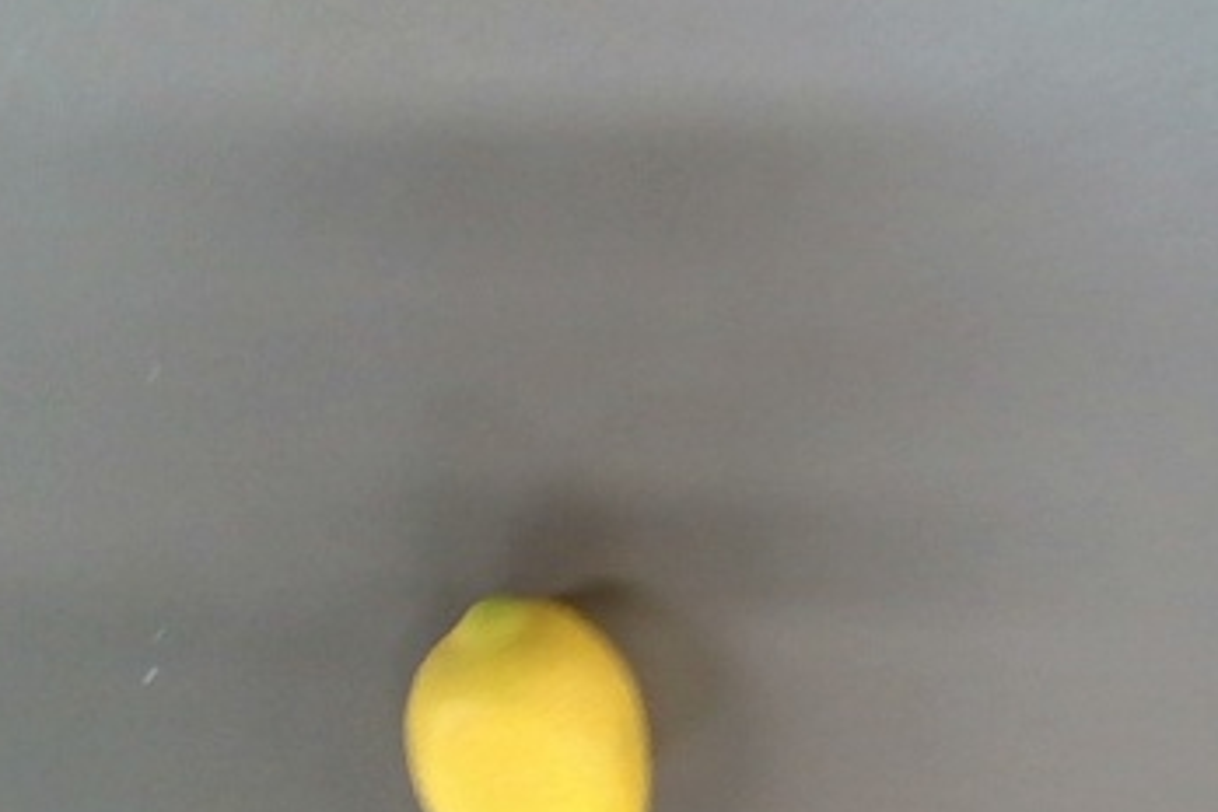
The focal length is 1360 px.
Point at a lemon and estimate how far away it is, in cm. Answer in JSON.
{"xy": [530, 722], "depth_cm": 36.6}
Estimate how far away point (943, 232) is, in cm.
35.8
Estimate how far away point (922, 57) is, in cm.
34.4
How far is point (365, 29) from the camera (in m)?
0.356
